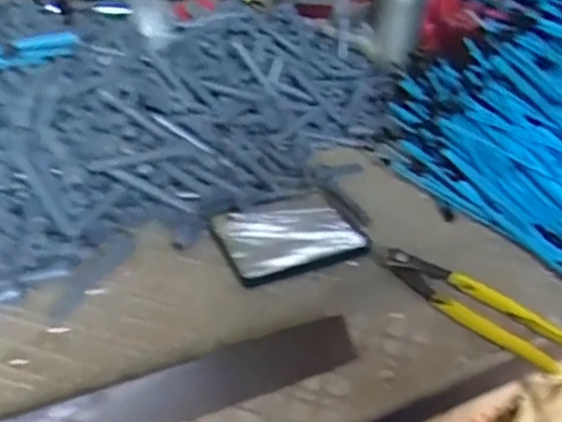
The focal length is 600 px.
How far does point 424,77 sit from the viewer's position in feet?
2.268

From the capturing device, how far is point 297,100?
0.712 m

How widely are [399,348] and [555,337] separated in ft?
0.402

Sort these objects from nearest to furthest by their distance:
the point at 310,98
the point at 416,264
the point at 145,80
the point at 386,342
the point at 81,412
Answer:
1. the point at 81,412
2. the point at 386,342
3. the point at 416,264
4. the point at 145,80
5. the point at 310,98

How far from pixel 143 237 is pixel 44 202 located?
8.7cm

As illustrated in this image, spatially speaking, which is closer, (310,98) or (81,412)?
(81,412)

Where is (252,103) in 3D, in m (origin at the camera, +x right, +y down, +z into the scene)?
(-0.031, -0.119, 0.668)

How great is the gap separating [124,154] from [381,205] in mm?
255

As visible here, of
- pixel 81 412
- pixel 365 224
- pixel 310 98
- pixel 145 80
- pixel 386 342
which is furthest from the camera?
pixel 310 98

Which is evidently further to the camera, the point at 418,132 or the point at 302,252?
the point at 418,132

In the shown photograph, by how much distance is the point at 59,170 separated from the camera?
0.533 m

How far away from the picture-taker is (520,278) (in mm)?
524

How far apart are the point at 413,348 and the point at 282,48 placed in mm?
441

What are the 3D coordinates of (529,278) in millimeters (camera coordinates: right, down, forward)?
(218, 59, 521)

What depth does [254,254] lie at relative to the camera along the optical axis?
0.542 metres

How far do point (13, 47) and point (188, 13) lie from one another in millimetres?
308

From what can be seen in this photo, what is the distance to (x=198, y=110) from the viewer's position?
65.4 cm

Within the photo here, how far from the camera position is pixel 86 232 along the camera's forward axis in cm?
52.3

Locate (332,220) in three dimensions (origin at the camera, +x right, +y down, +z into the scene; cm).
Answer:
(5.0, 0.9, 58.1)

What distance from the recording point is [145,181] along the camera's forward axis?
55.9 cm

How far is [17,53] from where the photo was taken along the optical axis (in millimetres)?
602

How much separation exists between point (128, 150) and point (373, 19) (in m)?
0.453

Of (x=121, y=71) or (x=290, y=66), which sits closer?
(x=121, y=71)
